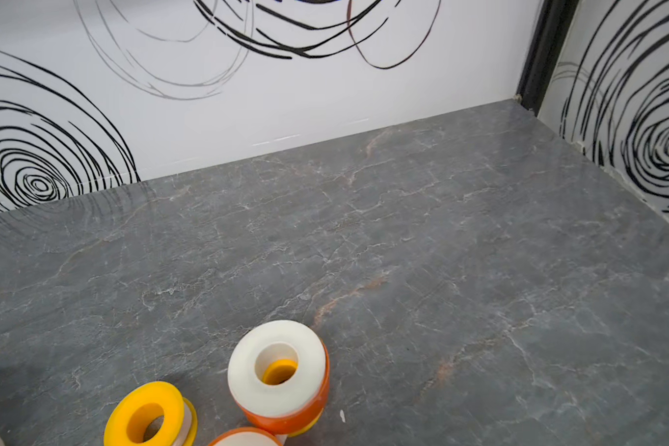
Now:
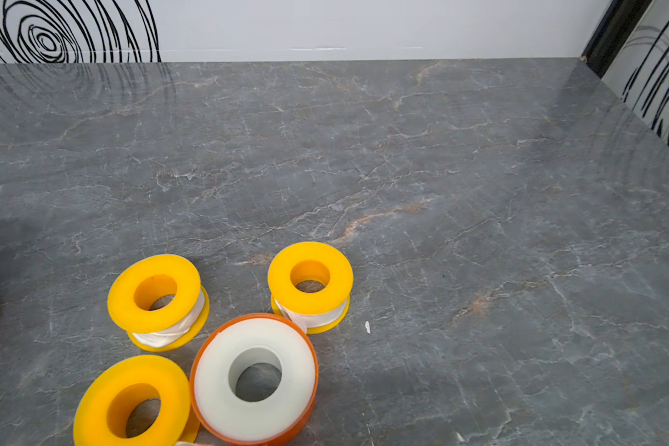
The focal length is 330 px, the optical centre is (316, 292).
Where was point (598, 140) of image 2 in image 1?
[539, 179]
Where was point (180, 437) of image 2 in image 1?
out of view
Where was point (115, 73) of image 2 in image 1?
[100, 200]
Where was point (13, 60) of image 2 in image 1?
[13, 206]
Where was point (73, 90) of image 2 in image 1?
[65, 225]
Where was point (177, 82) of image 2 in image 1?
[154, 198]
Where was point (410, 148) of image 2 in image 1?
[366, 223]
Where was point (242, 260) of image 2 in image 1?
[223, 368]
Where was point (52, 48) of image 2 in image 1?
[45, 189]
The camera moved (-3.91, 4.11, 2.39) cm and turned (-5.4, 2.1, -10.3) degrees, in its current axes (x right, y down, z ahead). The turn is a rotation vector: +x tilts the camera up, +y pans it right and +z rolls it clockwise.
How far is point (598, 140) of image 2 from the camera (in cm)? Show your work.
Same point in image 1: (539, 179)
Lens distortion: small, but non-square pixels can throw off triangulation
Depth ≈ 34.7 cm
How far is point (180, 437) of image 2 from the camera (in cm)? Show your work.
Same point in image 1: out of view, so can't triangulate
Depth ≈ 17.2 cm
